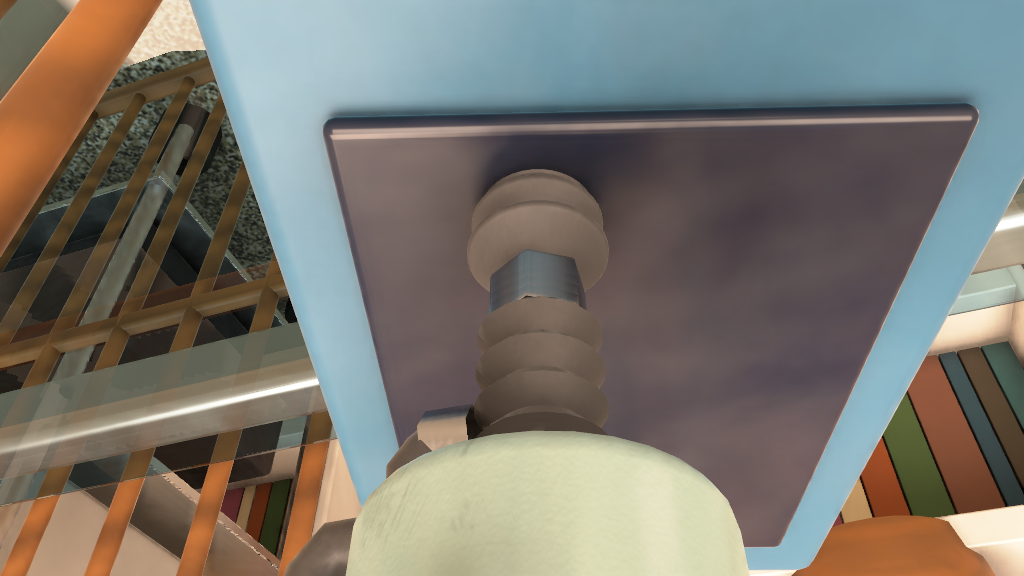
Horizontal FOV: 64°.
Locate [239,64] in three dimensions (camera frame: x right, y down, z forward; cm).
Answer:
(-3.6, -3.0, 10.8)

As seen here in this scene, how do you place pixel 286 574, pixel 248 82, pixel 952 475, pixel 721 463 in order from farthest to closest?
pixel 952 475 → pixel 721 463 → pixel 248 82 → pixel 286 574

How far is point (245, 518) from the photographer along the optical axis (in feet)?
5.67

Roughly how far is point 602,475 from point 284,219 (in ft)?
0.26

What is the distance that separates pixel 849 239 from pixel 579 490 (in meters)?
0.08

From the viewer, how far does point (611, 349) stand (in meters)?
0.15

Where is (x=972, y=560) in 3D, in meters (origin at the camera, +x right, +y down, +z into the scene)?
(0.608, 0.360, 1.079)

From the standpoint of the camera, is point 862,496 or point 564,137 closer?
point 564,137

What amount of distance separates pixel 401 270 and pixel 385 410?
4.6 centimetres

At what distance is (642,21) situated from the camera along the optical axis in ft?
0.34

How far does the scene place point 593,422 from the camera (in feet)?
0.31

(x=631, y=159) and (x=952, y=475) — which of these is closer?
(x=631, y=159)

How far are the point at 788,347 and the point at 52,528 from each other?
903 millimetres

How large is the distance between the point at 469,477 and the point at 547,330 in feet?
0.10

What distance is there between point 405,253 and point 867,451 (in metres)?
0.12

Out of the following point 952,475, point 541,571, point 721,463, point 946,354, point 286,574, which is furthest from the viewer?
point 946,354

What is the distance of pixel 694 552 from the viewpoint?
6.8 centimetres

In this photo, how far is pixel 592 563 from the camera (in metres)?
0.06

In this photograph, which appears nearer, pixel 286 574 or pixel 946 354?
pixel 286 574

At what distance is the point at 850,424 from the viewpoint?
170 millimetres

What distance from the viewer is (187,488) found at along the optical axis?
37.88 inches

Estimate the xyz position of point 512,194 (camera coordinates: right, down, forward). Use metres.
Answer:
(0.000, -0.013, 0.113)

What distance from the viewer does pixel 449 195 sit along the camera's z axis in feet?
0.39
